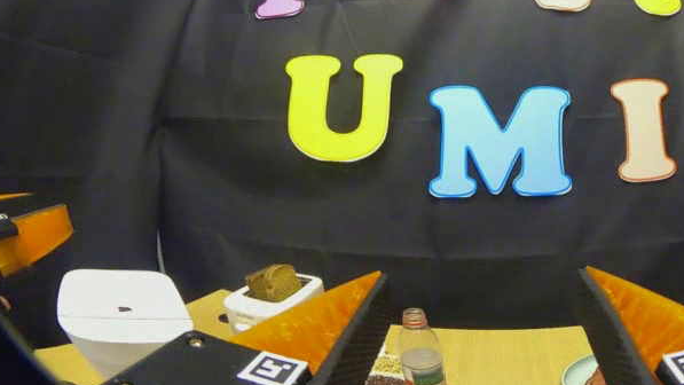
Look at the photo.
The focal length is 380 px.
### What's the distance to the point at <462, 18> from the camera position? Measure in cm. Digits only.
88.8

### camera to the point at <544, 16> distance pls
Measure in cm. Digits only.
80.7

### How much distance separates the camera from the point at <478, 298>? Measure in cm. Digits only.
91.6

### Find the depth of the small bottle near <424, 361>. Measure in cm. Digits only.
46.5

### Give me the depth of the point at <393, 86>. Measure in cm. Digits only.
96.2

